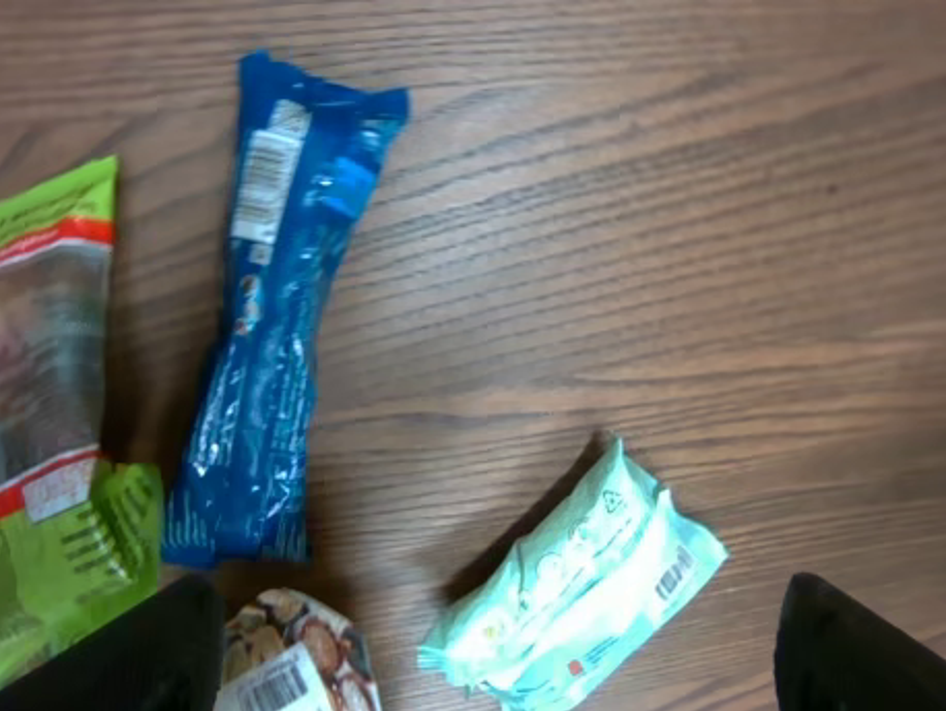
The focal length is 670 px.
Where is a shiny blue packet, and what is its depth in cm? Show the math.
Pixel: (319, 127)
Edge pixels: (247, 556), (325, 81)
Apparent size = √((325 − 247)² + (556 − 81)²) = 481 px
True size ≈ 17.7 cm
Distance from the camera = focal length × true size / apparent size = 670 × 17.7 / 481 = 24.7 cm
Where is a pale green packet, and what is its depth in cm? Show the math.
Pixel: (614, 565)
Edge pixels: (485, 690), (669, 503)
Apparent size = √((669 − 485)² + (690 − 503)²) = 262 px
True size ≈ 10.9 cm
Distance from the camera = focal length × true size / apparent size = 670 × 10.9 / 262 = 27.9 cm
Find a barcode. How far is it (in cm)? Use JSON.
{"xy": [674, 577], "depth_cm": 28.6}
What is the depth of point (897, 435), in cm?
32.7
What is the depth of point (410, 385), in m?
0.280
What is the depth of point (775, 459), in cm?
31.8
